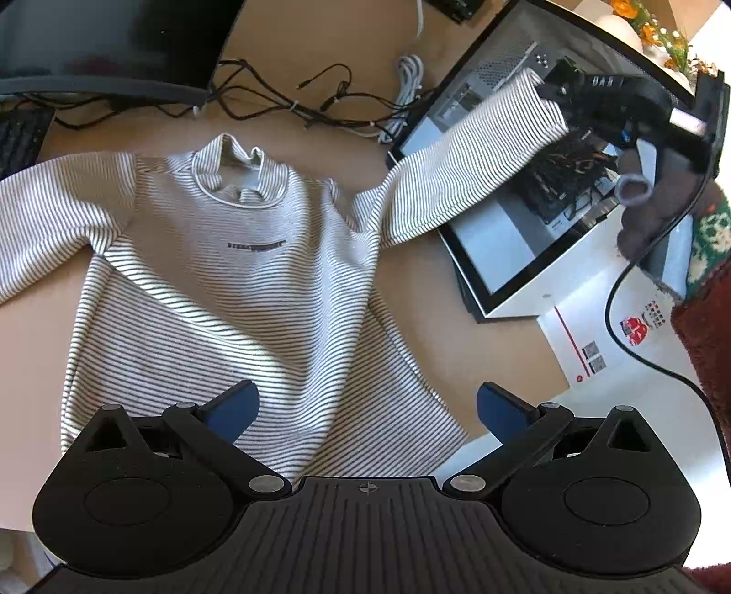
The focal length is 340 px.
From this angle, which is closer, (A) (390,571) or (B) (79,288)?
(A) (390,571)

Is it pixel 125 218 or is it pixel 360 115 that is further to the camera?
pixel 360 115

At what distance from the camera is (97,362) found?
16.7 cm

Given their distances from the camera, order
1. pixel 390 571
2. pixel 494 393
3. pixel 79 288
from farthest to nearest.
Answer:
pixel 79 288 → pixel 494 393 → pixel 390 571

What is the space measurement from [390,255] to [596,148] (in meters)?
0.29

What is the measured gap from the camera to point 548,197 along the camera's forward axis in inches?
14.25

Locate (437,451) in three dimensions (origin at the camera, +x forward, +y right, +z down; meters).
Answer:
(0.263, 0.065, 0.122)

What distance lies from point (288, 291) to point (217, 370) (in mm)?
92

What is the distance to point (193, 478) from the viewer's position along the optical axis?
0.06 metres

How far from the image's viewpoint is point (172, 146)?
327 millimetres

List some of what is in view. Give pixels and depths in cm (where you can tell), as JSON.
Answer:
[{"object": "keyboard", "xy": [21, 137]}, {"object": "wooden desk", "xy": [457, 315], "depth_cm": 40.9}, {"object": "striped sweater", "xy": [238, 293], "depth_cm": 25.5}, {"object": "printed white sheet", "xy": [608, 347], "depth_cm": 43.6}, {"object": "glass-sided computer case", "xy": [526, 238]}]

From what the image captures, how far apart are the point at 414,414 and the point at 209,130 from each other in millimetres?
418

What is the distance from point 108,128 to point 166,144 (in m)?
0.09

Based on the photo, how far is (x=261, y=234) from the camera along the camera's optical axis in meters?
0.31

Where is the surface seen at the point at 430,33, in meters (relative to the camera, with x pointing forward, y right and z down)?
(0.460, 0.128, -0.485)

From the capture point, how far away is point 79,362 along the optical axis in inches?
6.29

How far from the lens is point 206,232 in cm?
27.4

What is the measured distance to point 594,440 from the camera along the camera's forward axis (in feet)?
0.22
